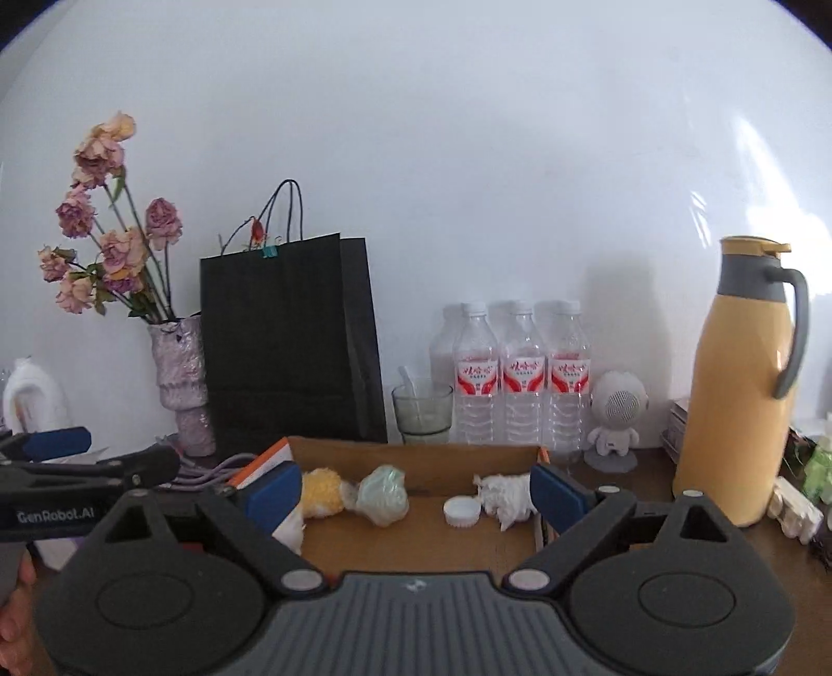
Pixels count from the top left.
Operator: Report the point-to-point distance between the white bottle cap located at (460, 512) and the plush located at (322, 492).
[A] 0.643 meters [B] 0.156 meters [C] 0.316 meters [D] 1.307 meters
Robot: [B] 0.156 meters
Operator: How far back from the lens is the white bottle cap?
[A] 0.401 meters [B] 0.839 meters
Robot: [A] 0.401 meters
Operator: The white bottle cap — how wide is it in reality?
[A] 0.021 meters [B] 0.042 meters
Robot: [B] 0.042 meters
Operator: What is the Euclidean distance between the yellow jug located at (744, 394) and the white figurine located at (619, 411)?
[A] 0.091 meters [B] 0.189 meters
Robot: [B] 0.189 meters
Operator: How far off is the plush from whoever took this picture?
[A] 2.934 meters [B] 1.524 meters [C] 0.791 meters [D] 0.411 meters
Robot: [D] 0.411 meters
